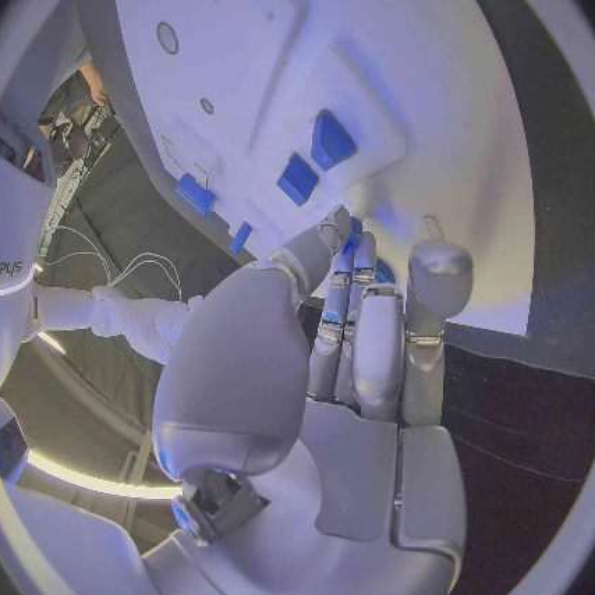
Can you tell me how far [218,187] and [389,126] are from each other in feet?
0.762

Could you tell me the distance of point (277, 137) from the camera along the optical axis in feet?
0.356

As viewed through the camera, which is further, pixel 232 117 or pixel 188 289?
pixel 188 289

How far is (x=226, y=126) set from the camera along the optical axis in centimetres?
11.9

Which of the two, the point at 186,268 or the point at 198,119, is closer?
the point at 198,119

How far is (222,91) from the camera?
0.301ft

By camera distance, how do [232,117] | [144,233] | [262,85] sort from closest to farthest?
[262,85] < [232,117] < [144,233]

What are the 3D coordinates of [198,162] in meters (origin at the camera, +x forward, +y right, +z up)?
(0.165, -0.104, 0.113)

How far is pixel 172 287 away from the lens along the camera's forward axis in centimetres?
106.4

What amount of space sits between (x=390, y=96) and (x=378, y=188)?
1.98 inches

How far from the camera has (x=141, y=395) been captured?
3.060 ft

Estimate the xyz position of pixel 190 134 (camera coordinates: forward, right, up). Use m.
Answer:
(0.153, -0.113, 0.136)

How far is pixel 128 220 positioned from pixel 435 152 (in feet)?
5.000

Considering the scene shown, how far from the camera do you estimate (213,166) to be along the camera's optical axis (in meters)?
0.175

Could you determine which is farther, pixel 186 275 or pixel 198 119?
pixel 186 275

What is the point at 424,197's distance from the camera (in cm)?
8.9

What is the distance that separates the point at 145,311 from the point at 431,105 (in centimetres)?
48.2

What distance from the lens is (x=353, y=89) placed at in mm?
62

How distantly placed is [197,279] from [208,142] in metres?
1.070

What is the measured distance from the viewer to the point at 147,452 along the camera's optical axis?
132.0 centimetres

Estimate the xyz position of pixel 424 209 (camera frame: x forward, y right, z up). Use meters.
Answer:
(0.096, 0.077, 0.042)

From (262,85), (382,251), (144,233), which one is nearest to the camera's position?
(262,85)

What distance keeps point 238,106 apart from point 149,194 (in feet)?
4.598
